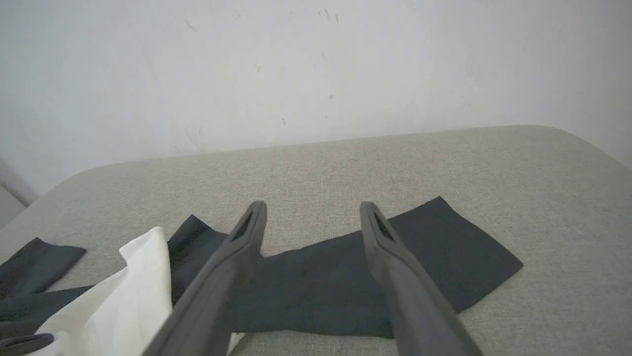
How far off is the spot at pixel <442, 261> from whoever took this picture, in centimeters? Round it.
Estimated at 23 centimeters.
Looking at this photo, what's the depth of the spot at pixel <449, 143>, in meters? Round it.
0.42 meters or so.
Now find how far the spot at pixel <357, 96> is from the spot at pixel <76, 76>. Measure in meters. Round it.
Roughly 0.69 meters.
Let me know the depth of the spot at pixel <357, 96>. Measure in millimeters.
It's 567 millimeters away.
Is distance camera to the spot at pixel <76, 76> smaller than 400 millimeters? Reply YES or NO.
NO
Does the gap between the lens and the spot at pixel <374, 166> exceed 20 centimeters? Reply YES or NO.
YES
